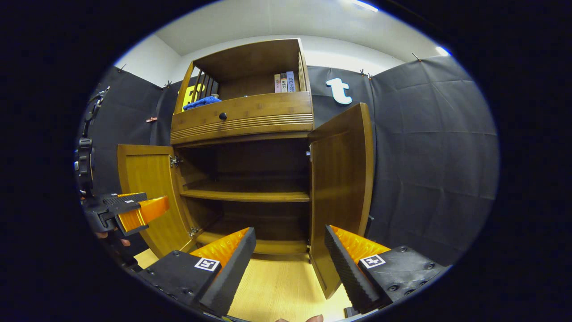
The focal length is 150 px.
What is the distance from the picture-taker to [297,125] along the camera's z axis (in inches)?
16.59

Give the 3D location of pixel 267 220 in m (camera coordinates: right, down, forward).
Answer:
(-0.122, 0.400, 0.830)

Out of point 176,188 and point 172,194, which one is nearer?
point 172,194

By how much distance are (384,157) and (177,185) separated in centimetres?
133.2

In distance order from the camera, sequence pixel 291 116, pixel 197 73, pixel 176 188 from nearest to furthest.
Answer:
pixel 291 116, pixel 176 188, pixel 197 73

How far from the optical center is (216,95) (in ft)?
2.23

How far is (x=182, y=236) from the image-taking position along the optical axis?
0.43 m

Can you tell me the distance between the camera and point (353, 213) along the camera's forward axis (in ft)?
0.57

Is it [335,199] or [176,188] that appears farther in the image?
[176,188]

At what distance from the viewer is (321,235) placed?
1.096 feet

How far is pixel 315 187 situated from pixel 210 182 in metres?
0.63

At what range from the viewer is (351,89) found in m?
0.97

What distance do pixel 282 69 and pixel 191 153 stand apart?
0.78m

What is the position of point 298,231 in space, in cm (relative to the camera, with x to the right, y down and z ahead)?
(6.1, 40.9, 68.7)

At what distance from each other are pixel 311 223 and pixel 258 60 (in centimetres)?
94.4

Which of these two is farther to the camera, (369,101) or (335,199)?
(369,101)

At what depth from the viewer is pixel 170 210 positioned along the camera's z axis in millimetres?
402

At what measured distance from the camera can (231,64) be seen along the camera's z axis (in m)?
0.59

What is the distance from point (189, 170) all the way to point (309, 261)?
750 mm

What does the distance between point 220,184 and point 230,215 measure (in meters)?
0.34

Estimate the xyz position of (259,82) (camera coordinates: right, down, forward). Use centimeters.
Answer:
(-17.7, -61.0, 78.6)

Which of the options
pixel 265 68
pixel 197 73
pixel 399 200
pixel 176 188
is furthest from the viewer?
pixel 197 73

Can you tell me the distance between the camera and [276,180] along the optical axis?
30.72 inches
